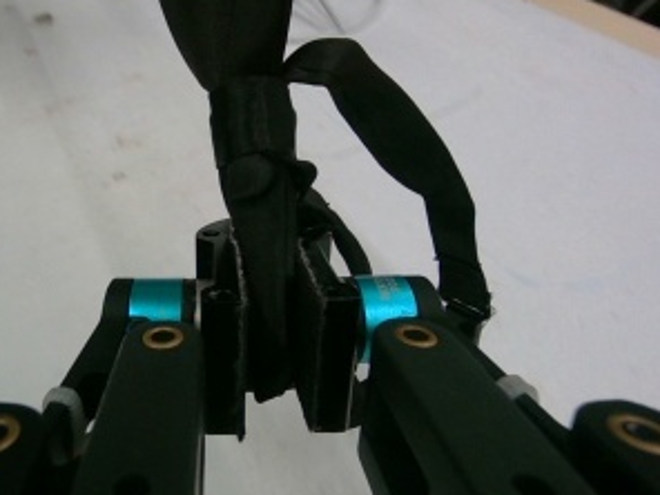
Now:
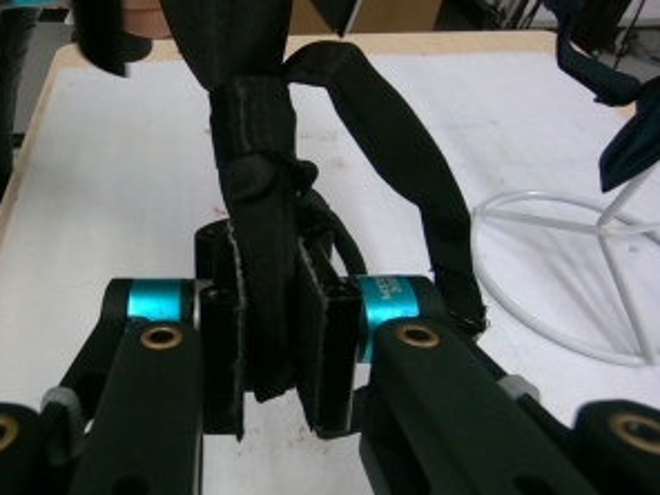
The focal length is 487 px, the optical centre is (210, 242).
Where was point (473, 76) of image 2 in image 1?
out of view
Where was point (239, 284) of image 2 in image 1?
on the gripper
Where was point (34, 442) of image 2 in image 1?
on the gripper
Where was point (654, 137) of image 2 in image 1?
out of view
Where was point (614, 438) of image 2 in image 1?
on the gripper
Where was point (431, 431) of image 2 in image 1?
on the gripper
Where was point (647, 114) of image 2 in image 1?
out of view
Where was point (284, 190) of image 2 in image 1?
on the gripper
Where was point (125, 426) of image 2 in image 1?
on the gripper
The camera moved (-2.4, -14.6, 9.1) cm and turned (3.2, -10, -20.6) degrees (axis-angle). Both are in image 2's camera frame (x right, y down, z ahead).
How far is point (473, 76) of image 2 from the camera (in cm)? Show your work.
Same point in image 1: out of view, so can't triangulate
Depth by eye ≈ 46.9 cm
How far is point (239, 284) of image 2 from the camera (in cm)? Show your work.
Same point in image 1: it moves with the camera, so can't triangulate
Depth by eye ≈ 8.5 cm
